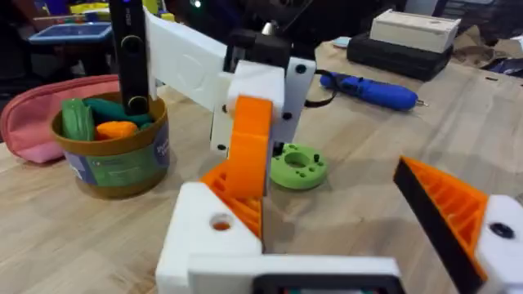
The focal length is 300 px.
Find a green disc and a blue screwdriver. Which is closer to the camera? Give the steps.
Green disc: pixel (298, 167), depth ≈ 45.2 cm
Blue screwdriver: pixel (391, 96), depth ≈ 59.2 cm
Depths: 45.2 < 59.2
Closer: green disc
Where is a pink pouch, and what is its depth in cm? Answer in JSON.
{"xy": [29, 111], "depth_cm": 43.8}
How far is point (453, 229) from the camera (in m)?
0.120
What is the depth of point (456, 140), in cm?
52.5
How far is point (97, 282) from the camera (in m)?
0.304
